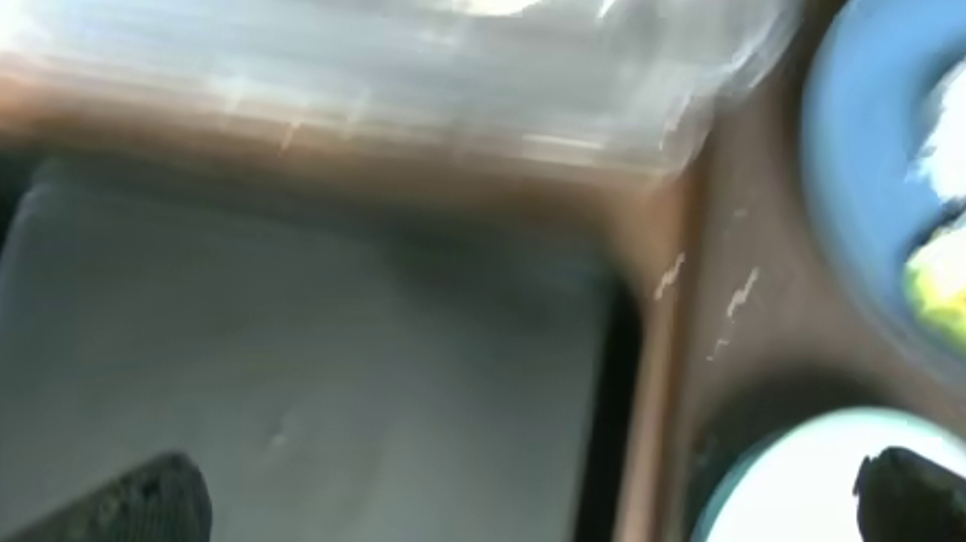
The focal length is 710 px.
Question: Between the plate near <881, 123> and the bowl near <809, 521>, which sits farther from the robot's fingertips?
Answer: plate

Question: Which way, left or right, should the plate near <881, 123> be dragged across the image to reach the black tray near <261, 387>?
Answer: left

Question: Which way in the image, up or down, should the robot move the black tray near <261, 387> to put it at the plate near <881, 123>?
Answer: up

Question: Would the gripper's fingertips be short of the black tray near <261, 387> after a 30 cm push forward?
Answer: no

